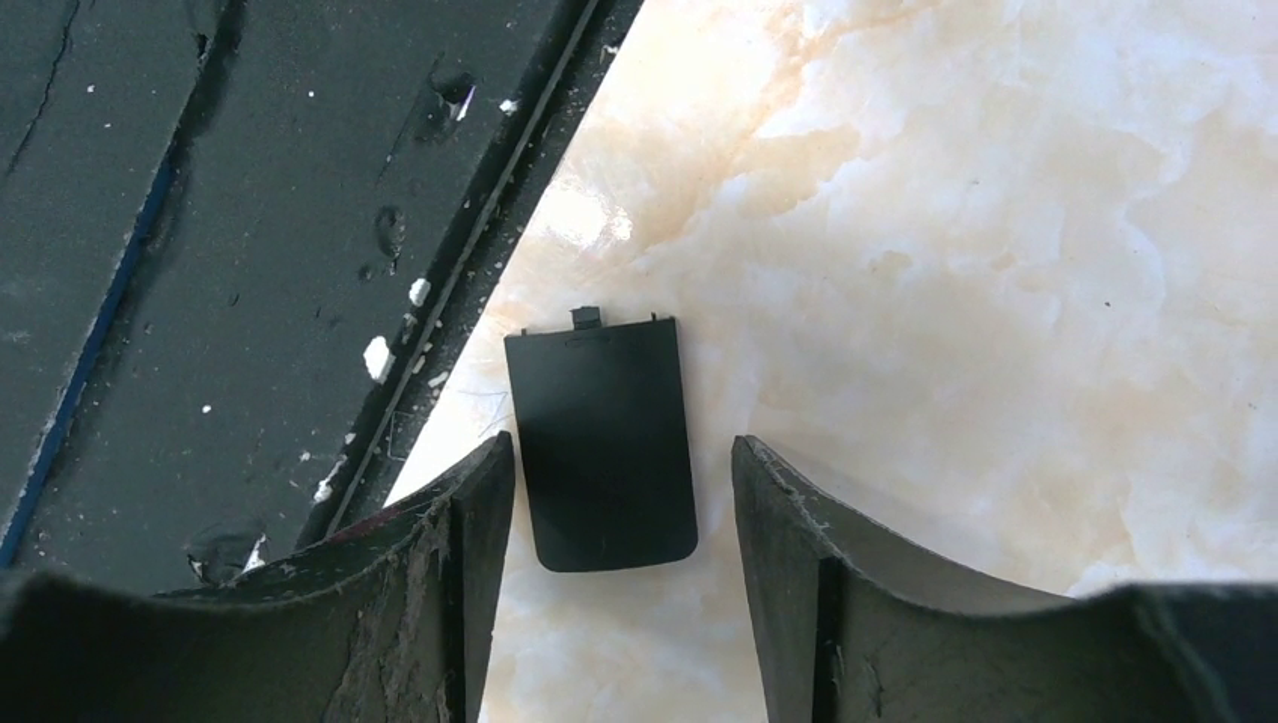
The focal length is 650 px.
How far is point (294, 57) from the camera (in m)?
0.14
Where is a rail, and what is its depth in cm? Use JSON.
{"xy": [226, 226], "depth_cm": 14.3}
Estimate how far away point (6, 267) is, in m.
0.14
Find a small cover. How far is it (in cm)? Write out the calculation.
Pixel: (600, 437)
Edges: (587, 308), (617, 570)
Span in the image = sqrt((617 - 587)**2 + (570 - 308)**2) = 264 px
Real span ~ 6.2 cm
Depth = focal length * real span / span in the image = 650 * 6.2 / 264 = 15.3 cm
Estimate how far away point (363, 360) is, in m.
0.15
